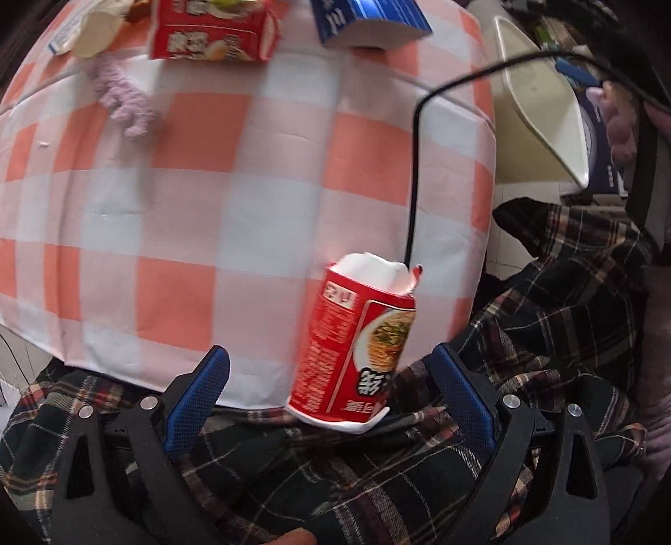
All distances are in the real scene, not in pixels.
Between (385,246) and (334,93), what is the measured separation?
0.366ft

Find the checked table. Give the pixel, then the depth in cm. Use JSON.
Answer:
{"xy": [209, 188], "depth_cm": 13.6}

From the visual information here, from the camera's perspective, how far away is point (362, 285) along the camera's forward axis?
0.393ft

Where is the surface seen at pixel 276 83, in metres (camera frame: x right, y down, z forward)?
(-0.035, -0.129, 0.133)

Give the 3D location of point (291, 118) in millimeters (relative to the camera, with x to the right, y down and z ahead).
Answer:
(-25, -101, 140)

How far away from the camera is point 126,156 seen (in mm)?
118

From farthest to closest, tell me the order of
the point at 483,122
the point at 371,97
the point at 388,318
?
the point at 483,122 → the point at 371,97 → the point at 388,318

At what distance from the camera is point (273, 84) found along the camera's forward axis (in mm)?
133

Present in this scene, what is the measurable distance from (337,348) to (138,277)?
13.2 cm

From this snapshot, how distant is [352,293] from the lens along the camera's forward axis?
0.12 m

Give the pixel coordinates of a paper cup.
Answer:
[92,33]

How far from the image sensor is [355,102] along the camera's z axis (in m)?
0.15

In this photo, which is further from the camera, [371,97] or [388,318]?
[371,97]

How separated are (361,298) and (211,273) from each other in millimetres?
90

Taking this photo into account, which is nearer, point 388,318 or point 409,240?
point 388,318

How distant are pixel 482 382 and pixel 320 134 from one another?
0.521ft

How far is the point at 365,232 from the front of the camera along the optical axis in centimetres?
16.2

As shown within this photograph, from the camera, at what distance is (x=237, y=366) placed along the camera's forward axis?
6.11 inches

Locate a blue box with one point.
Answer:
[369,21]

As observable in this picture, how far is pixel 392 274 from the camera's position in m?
0.12

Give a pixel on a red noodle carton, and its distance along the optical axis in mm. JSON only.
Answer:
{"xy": [352, 348], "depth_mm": 123}

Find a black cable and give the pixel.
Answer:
(413, 167)
